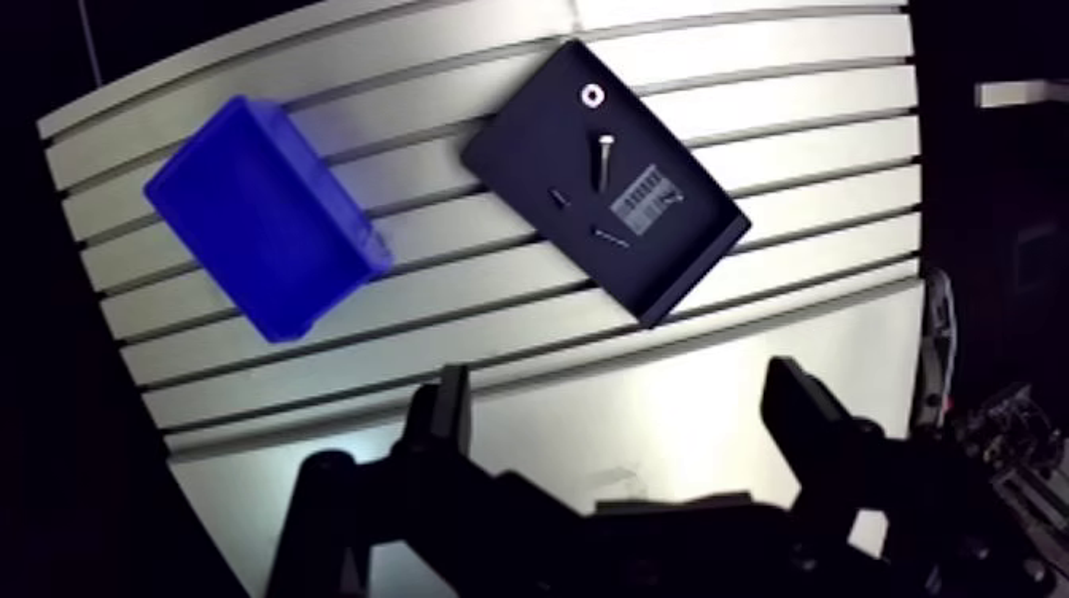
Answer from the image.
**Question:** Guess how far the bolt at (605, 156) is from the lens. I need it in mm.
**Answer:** 452 mm

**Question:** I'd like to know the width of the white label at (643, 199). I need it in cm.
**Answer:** 5.1 cm

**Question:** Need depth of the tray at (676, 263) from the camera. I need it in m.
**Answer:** 0.501 m

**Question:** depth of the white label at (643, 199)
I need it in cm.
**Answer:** 47.9 cm

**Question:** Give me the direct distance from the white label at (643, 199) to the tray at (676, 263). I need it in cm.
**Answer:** 6.4 cm

